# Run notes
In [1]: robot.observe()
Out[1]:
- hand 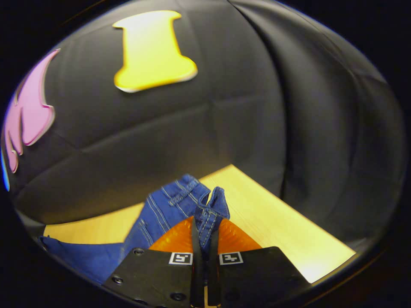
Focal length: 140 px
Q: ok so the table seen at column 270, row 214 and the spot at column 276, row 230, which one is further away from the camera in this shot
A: The table seen at column 270, row 214
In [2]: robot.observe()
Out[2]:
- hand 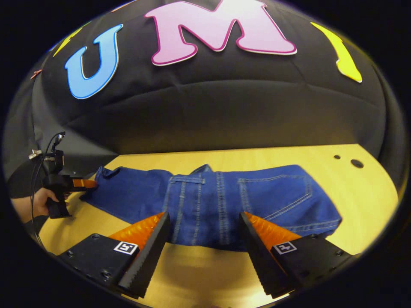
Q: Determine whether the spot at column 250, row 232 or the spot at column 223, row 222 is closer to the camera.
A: The spot at column 250, row 232
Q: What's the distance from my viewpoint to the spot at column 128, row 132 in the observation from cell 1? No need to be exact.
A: ~223 millimetres
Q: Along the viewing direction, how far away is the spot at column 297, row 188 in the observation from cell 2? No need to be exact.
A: ~194 millimetres
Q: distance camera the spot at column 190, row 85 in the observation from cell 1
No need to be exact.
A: ~238 millimetres
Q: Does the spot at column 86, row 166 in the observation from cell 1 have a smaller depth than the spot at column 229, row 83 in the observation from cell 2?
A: Yes
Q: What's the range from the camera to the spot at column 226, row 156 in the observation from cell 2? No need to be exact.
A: ~433 millimetres
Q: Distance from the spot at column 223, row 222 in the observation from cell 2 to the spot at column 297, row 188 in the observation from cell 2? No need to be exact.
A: ~146 millimetres
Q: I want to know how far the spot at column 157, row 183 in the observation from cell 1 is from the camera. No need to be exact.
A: ~312 millimetres
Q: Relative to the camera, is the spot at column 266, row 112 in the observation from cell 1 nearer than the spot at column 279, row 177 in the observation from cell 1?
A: Yes
